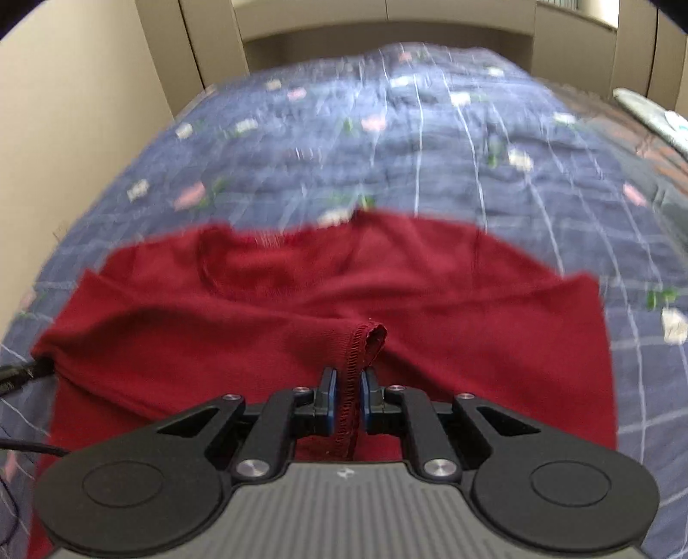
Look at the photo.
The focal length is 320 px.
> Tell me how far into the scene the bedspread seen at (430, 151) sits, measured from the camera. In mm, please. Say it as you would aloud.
three hundred fifty-eight millimetres
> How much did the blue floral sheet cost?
I can't tell its price from the photo.
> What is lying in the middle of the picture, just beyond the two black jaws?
It is a red garment that looks like a shirt, with one sleeve folded across it.
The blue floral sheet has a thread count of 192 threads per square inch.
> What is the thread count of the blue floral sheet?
Its thread count is 192 threads per square inch.
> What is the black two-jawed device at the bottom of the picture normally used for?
Gripping and picking up objects
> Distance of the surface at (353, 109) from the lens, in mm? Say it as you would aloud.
five hundred twelve millimetres
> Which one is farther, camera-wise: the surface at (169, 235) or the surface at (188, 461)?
the surface at (169, 235)
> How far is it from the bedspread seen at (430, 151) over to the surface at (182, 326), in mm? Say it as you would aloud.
three hundred thirty-six millimetres
